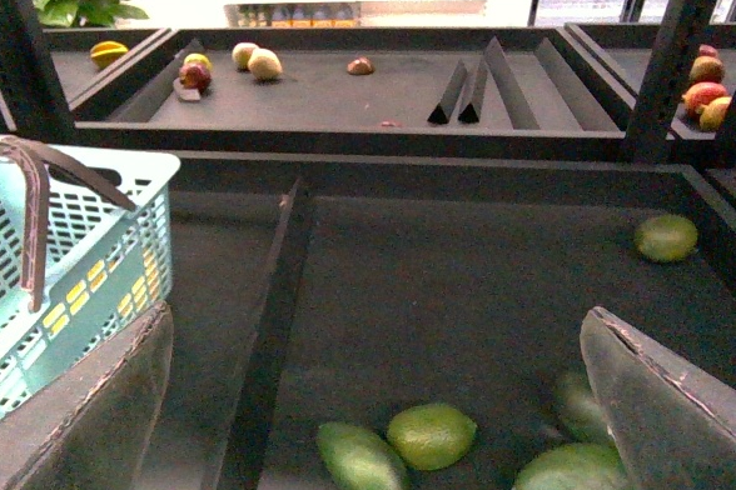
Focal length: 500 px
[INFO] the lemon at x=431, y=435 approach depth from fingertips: 215 millimeters
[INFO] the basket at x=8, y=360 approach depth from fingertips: 188 millimeters
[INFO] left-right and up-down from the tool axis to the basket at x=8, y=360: left 255 millimeters, down 213 millimeters
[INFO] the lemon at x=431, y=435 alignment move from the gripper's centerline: right 79 millimeters, down 336 millimeters
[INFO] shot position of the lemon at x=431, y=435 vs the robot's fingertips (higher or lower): lower
